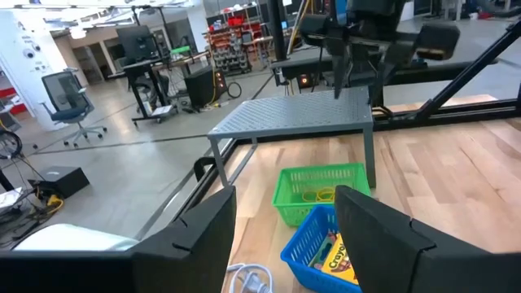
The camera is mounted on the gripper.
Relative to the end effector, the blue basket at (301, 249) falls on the right.
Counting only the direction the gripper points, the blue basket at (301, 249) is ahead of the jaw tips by 187 millimetres.
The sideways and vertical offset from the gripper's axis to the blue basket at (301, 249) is 41 millimetres to the right and 189 millimetres down.
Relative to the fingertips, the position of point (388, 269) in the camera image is lower.
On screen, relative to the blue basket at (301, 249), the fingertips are higher.
